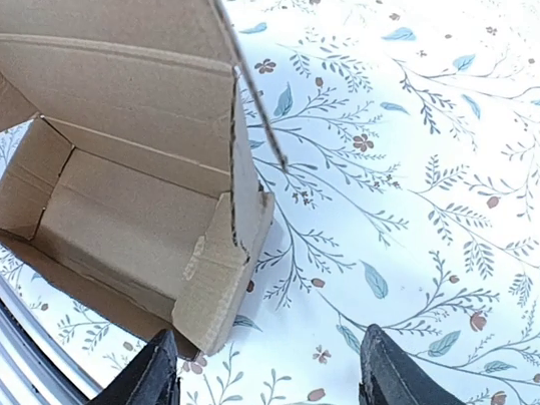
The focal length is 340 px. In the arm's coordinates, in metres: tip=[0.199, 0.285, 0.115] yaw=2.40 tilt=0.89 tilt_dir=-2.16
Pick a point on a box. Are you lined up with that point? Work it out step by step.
Box: at (129, 195)
Spot straight below the gripper: (301, 331)
Error right in the picture ≈ -0.121 m
Error up in the picture ≈ 0.095 m
Picture right, in the arm's axes = (cos(yaw), sin(yaw)) = (cos(2.40), sin(2.40)) = (-0.737, 0.675)
Picture up, in the arm's axes = (-sin(yaw), cos(yaw)) = (-0.675, -0.737)
Move = error right * picture right + error up * picture up = -0.121 * (-0.737, 0.675) + 0.095 * (-0.675, -0.737) = (0.025, -0.152) m
Goal = tip + move = (0.199, 0.285) + (0.025, -0.152) = (0.224, 0.133) m
Length of the move = sqrt(0.025^2 + (-0.152)^2) = 0.154 m
Lined up (within 0.02 m)? 0.154 >= 0.02, so no
